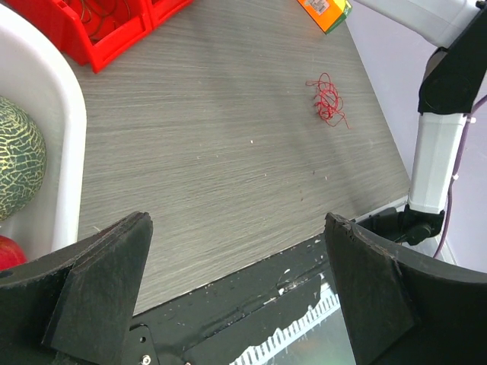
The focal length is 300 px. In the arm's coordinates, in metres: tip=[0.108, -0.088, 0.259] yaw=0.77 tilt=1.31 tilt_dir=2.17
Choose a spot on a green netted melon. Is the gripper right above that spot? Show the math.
Green netted melon: pixel (23, 144)
Going straight down, the gripper lands at: (120, 267)
Error right in the picture ≈ -0.108 m
Error up in the picture ≈ 0.075 m
Picture right, in the arm's axes = (cos(yaw), sin(yaw)) = (cos(0.77), sin(0.77)) = (0.718, 0.696)
Picture up, in the arm's axes = (-sin(yaw), cos(yaw)) = (-0.696, 0.718)
Move = error right × picture right + error up × picture up = -0.108 × (0.718, 0.696) + 0.075 × (-0.696, 0.718) = (-0.130, -0.021) m
New position = tip + move = (0.108, -0.088) + (-0.130, -0.021) = (-0.022, -0.109) m
Length of the move = √((-0.130)² + (-0.021)²) = 0.132 m
Lined up (within 0.02 m)? 0.132 ≥ 0.02, so no
